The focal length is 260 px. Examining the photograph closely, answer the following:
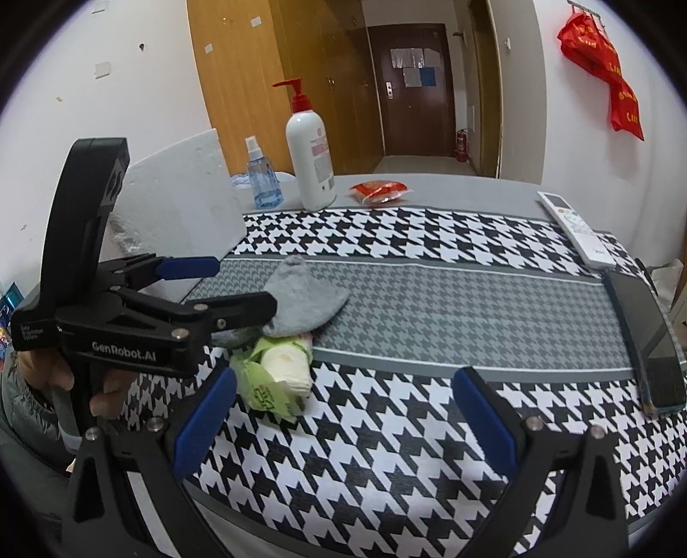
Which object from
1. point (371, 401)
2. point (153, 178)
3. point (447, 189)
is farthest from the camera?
point (447, 189)

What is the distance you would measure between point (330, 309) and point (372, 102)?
3.504m

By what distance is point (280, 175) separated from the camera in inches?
53.87

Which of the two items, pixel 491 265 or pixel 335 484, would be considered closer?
pixel 335 484

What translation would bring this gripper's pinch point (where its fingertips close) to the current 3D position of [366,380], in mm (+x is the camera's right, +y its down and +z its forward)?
(14, 20, 32)

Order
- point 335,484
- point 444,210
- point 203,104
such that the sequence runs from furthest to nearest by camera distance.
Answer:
point 203,104 > point 444,210 > point 335,484

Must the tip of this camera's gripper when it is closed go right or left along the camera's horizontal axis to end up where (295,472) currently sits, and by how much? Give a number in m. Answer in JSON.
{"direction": "left", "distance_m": 0.028}

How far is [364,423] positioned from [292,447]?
0.147 feet

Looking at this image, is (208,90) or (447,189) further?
(208,90)

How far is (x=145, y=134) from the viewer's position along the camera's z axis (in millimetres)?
868

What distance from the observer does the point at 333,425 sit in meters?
0.141

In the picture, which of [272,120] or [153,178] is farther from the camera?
[272,120]

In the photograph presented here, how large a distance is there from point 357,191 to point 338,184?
9.4cm

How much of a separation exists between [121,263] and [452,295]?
26.7 cm

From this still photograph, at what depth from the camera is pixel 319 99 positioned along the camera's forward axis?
140.6 cm

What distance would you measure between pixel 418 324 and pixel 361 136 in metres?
2.680

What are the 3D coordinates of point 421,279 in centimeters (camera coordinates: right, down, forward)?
(6.8, -1.1, 22.3)

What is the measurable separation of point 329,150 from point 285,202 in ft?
5.015

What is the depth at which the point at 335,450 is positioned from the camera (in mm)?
129

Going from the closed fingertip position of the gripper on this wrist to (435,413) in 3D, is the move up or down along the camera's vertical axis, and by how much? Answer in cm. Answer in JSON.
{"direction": "down", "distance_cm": 3.5}

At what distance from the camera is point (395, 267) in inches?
9.57

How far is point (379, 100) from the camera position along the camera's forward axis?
287.9cm

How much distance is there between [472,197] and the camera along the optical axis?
343 mm

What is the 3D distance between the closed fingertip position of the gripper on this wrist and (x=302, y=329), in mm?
47

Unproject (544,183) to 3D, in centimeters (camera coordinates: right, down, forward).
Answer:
(95.0, -51.5, 89.8)

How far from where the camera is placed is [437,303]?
200 mm

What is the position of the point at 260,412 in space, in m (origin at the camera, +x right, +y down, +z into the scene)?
(-0.054, 0.078, 0.153)
